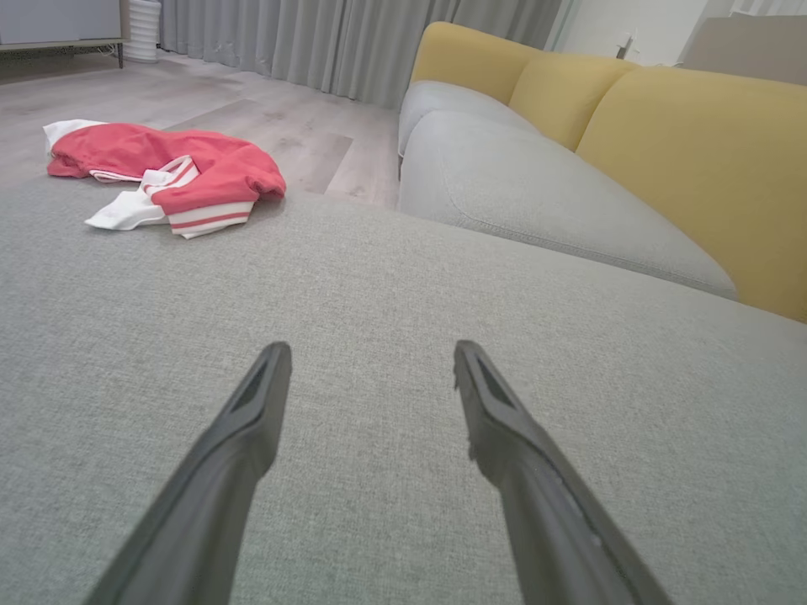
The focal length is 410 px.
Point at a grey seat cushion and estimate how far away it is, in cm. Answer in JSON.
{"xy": [495, 182], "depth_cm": 74.3}
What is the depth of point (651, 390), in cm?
27.4
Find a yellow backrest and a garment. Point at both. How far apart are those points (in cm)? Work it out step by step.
Yellow backrest: at (764, 161), depth: about 74.8 cm
Garment: at (207, 173), depth: about 33.1 cm
Gap in the image plane: about 90.3 cm
Depth gap = 74.8 - 33.1 = 41.7 cm
Distance = sqrt(gap in the image plane^2 + depth gap^2) = sqrt(90.3^2 + 41.7^2) = 99.5 cm
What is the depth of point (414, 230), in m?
0.418
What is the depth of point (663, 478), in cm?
21.9
